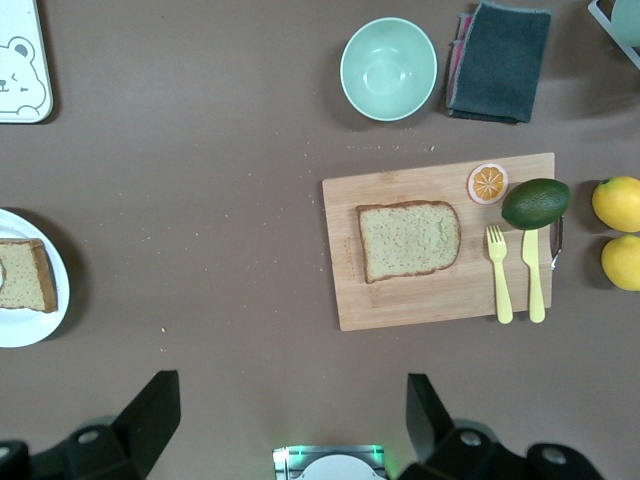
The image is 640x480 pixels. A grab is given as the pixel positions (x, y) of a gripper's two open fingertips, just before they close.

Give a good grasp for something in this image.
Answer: [[518, 234], [545, 171]]

